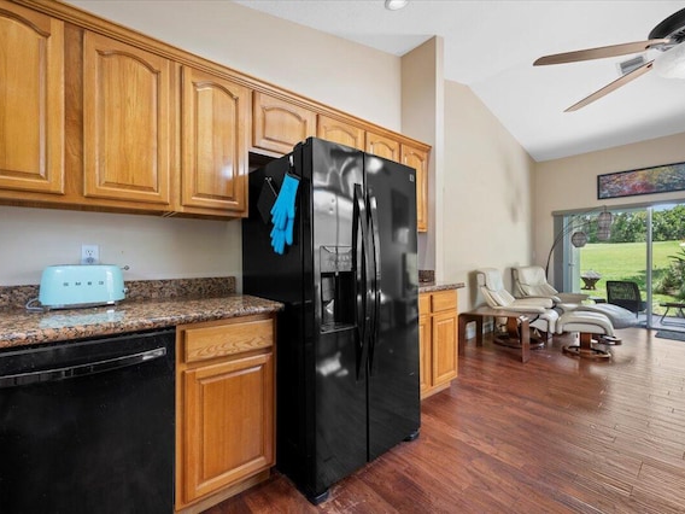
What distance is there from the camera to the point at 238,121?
194cm

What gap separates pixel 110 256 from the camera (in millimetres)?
1828

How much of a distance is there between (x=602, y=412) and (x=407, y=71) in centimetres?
354

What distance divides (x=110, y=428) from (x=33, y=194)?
1.05 metres

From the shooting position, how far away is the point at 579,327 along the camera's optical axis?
379 centimetres

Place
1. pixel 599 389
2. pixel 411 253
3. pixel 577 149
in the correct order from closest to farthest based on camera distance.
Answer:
pixel 411 253 → pixel 599 389 → pixel 577 149

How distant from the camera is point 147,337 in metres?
1.28

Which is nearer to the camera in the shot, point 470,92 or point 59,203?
point 59,203

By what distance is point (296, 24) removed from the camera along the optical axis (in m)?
2.67

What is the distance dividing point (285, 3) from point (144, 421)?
2860 millimetres

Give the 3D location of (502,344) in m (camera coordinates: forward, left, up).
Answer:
(4.18, -2.05, -1.12)

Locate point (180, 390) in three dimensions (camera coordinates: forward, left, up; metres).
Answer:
(1.40, 0.71, -0.58)

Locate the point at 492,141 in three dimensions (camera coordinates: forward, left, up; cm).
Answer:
(513, -236, 182)

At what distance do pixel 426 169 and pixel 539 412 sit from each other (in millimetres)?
2296

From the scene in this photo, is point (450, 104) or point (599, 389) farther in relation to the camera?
point (450, 104)

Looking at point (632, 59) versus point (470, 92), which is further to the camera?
point (470, 92)

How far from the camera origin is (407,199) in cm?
208

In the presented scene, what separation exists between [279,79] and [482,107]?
3643 millimetres

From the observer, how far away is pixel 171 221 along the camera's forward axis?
6.66ft

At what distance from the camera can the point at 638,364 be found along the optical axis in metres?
3.50

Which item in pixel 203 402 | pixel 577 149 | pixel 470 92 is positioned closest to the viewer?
pixel 203 402

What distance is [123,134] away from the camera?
1.57m

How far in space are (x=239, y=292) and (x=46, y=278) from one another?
1031mm
